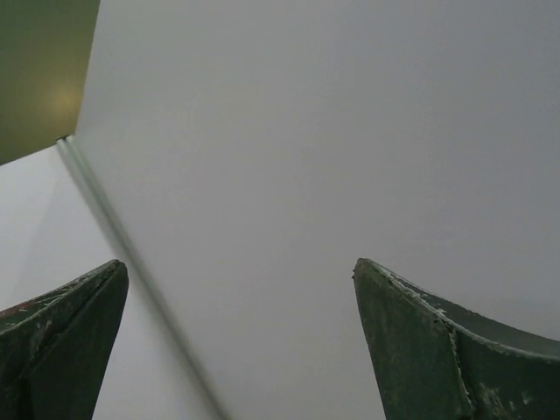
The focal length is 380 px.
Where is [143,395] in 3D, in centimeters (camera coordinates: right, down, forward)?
(-29.1, 39.3, 77.5)

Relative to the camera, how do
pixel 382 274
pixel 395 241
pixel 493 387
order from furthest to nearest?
1. pixel 395 241
2. pixel 382 274
3. pixel 493 387

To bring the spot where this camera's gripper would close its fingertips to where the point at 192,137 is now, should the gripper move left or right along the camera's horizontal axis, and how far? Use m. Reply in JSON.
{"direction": "left", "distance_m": 0.112}

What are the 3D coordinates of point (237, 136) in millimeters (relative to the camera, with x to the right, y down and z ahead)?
(-56, -94, 488)

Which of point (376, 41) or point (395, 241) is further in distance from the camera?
point (395, 241)

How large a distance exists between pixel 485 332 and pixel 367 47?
1.087ft

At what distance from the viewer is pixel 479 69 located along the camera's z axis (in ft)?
1.026

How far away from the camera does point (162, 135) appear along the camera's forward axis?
1.905 ft

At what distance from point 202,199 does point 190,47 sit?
0.696 ft

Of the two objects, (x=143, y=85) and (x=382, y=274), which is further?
(x=143, y=85)

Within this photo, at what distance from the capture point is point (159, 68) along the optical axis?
1.755ft

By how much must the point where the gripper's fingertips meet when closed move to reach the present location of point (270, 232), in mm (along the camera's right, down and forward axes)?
(2, 8, 357)

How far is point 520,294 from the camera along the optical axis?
343 millimetres

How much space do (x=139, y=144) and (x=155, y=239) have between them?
17.6 centimetres

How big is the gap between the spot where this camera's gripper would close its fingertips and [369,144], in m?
0.275

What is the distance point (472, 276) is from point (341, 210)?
143 mm

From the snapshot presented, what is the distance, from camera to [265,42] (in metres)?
0.420

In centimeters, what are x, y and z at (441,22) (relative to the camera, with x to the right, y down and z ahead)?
(13.1, -15.3, 31.8)

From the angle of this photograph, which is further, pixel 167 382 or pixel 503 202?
pixel 167 382

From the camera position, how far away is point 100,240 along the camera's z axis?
2.497 ft

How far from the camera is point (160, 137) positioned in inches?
23.03

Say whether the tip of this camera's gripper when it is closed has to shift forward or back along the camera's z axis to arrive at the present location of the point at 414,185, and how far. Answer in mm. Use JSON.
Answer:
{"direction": "forward", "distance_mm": 224}

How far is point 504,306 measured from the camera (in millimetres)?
354

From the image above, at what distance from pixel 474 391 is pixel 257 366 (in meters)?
0.583

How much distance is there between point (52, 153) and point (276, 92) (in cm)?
55.9

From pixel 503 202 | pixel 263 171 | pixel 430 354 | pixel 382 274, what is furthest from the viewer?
pixel 263 171

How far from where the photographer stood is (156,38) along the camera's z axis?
0.518 metres
